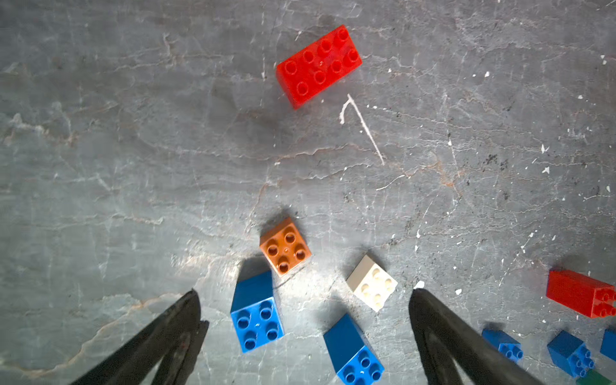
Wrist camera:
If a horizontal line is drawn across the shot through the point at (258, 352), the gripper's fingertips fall above it.
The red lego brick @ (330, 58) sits 16.3 cm from the gripper's fingertips.
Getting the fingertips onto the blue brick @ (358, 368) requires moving 4.0 cm to the right, 11.3 cm down and 3.1 cm forward.
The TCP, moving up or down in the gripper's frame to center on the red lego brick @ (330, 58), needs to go 9.4 cm up.
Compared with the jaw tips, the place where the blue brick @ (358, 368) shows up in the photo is lower.
